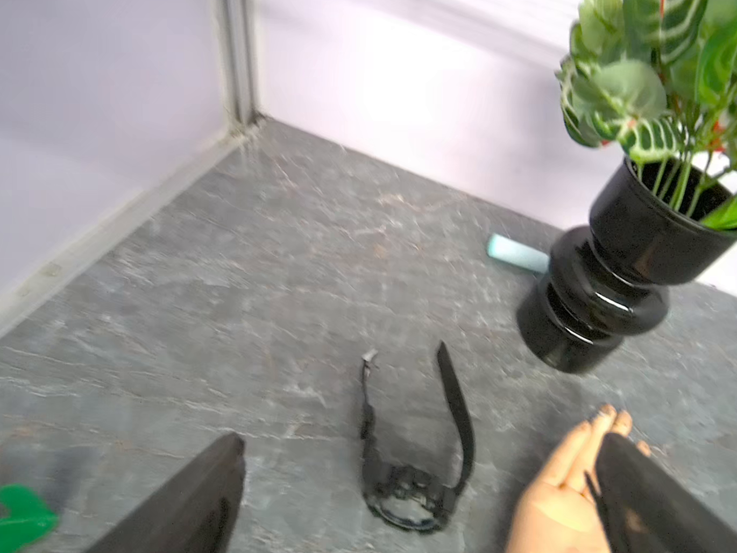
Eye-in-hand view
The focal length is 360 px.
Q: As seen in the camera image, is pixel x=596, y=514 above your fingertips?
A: No
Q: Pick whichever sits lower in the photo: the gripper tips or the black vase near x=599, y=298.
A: The gripper tips
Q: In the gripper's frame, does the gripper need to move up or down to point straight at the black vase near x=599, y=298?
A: Down
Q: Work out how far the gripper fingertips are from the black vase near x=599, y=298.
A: Roughly 25 centimeters
